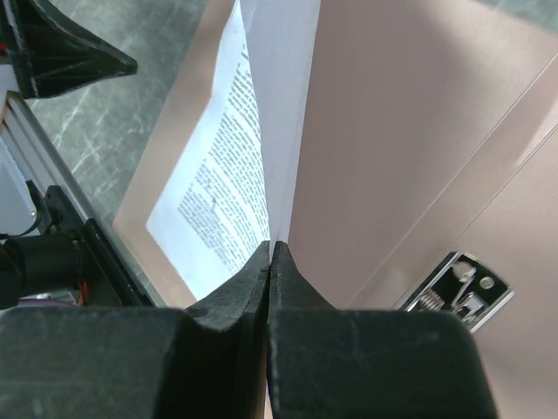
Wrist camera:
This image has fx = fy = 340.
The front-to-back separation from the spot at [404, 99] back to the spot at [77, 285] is 0.178 m.
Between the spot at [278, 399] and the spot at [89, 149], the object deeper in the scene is the spot at [89, 149].
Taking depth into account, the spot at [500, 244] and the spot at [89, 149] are 0.403 m apart.
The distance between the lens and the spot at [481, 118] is 0.173 m.
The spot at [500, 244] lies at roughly 0.170 m from the camera.
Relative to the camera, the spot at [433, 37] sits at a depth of 0.185 m.
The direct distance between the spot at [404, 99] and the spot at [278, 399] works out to 0.195 m.
